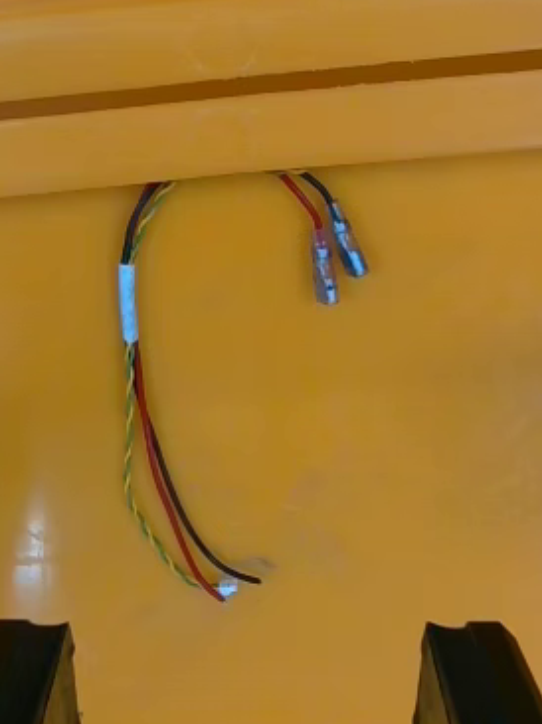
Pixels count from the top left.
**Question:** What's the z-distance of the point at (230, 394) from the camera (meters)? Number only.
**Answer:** 0.243

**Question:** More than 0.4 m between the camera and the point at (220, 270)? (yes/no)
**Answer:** no

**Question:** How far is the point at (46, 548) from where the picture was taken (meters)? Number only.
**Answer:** 0.266

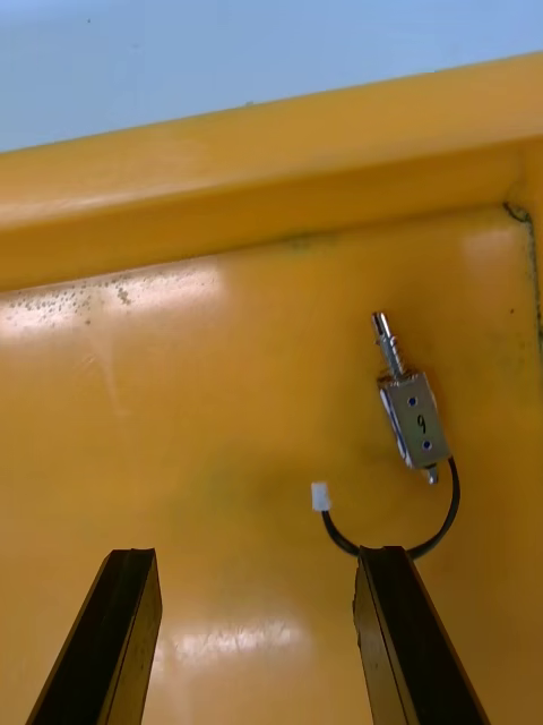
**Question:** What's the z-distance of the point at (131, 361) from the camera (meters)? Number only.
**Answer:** 0.157

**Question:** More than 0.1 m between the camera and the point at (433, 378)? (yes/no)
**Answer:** yes

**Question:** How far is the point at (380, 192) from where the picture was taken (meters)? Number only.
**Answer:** 0.130

